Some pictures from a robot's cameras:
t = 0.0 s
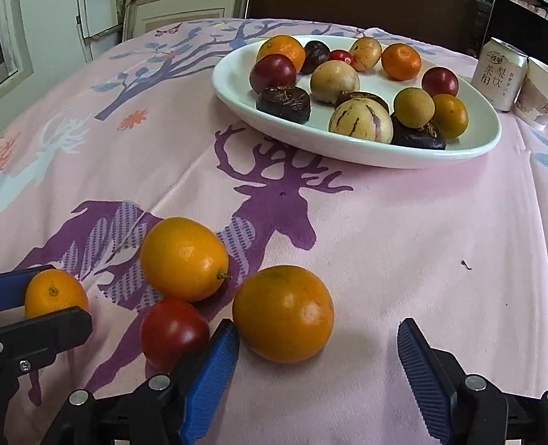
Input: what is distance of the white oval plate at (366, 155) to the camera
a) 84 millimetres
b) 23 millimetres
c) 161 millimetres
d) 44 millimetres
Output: c
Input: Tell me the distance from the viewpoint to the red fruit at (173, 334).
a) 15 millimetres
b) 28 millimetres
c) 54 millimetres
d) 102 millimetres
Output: d
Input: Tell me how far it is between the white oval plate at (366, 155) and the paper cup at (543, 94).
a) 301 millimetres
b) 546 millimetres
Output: a
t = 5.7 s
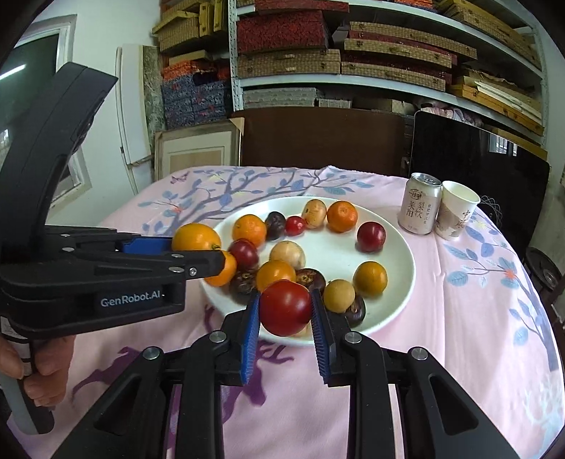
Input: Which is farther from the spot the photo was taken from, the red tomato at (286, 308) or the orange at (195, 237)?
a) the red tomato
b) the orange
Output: b
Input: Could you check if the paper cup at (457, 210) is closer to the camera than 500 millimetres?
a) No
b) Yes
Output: b
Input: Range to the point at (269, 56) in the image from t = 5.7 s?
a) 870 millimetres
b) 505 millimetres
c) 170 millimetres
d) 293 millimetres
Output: a
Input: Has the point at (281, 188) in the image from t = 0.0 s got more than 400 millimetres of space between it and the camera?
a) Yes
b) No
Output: b
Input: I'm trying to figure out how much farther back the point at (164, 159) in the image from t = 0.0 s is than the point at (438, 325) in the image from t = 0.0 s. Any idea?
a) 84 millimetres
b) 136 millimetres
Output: a
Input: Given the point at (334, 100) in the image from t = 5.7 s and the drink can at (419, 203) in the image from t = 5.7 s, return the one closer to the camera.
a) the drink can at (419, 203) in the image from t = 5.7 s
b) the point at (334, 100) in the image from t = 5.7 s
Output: a
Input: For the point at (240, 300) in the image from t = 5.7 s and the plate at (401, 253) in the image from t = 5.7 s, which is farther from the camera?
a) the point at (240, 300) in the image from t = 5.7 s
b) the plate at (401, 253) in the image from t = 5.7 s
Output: b
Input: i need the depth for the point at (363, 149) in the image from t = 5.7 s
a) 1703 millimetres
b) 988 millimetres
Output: b
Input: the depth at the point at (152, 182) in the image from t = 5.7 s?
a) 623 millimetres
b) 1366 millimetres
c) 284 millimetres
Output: b
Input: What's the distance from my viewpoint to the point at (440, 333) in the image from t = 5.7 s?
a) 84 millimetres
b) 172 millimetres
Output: b
